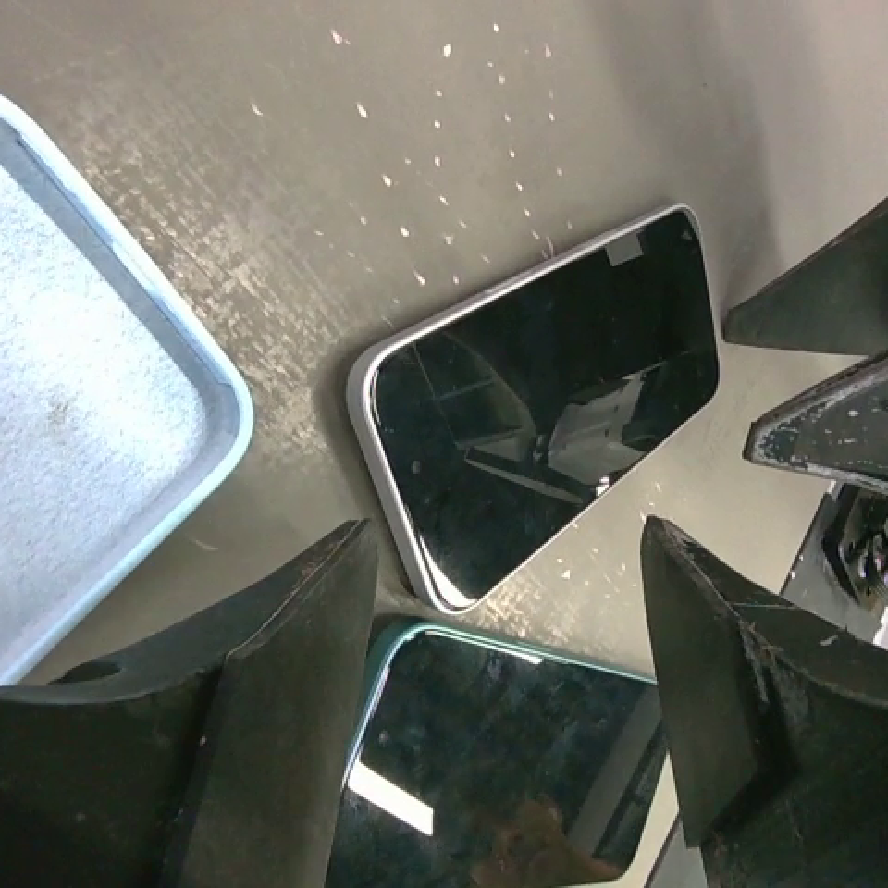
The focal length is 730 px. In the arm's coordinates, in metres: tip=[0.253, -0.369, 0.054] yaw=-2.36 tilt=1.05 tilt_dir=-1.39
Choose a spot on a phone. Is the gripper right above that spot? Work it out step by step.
Phone: at (502, 415)
Where the gripper would land: (423, 521)
Error right in the image ≈ 0.025 m
Error up in the image ≈ 0.024 m
Image right, in the arm's axes = (cos(yaw), sin(yaw)) = (cos(-2.36), sin(-2.36)) = (-0.710, -0.704)
Image up, in the arm's axes = (-sin(yaw), cos(yaw)) = (0.704, -0.710)
Move = error right × image right + error up × image up = 0.025 × (-0.710, -0.704) + 0.024 × (0.704, -0.710) = (-0.001, -0.035) m
New position = tip + move = (0.253, -0.369) + (-0.001, -0.035) = (0.252, -0.404) m
Distance to move = √((-0.001)² + (-0.035)²) = 0.035 m
Lined up (within 0.02 m)? 0.035 ≥ 0.02, so no
